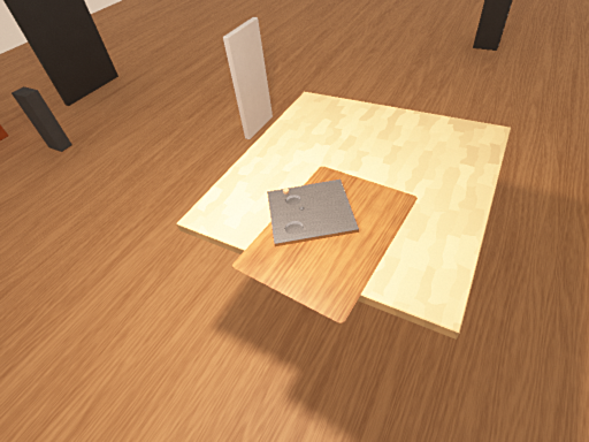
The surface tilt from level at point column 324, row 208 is 0°.
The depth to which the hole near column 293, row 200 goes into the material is 10 millimetres.
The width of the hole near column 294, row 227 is 44 millimetres.
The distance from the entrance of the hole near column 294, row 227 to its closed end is 10 millimetres.
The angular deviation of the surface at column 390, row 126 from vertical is 90°.
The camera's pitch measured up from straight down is 44°.
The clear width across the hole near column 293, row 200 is 39 millimetres.
